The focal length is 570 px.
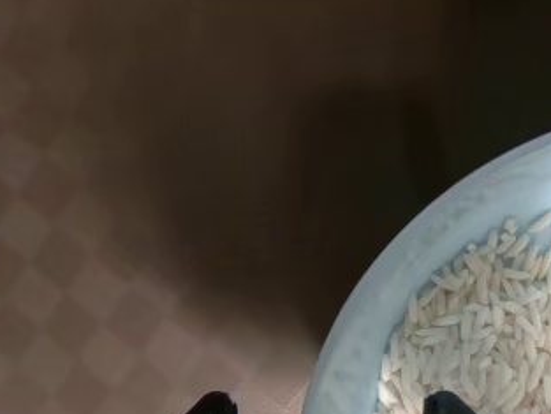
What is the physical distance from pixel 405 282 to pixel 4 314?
0.10 m

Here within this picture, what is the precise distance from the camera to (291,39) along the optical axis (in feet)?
0.43

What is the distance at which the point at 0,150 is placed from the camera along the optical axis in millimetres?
151

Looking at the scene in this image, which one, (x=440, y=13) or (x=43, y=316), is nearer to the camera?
(x=440, y=13)

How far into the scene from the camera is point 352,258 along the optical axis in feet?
0.43

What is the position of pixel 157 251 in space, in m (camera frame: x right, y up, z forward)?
(-0.029, -0.011, 0.143)

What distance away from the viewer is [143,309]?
0.474 ft

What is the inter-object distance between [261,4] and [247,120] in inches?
1.06

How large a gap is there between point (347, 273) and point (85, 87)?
0.257 feet

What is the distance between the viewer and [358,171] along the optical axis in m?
0.13

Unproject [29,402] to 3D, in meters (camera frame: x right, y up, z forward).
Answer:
(-0.064, -0.051, 0.153)

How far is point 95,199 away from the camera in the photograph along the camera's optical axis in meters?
0.15

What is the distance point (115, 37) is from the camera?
0.467 feet

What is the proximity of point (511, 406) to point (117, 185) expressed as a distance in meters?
0.10

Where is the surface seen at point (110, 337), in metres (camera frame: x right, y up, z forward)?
(-0.041, -0.033, 0.147)

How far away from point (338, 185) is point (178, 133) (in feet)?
0.13

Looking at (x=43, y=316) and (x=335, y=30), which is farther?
(x=43, y=316)

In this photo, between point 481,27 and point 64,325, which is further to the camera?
point 64,325

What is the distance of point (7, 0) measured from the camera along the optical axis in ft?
0.48

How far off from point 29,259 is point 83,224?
0.02 metres

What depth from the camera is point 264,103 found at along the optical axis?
0.14 metres
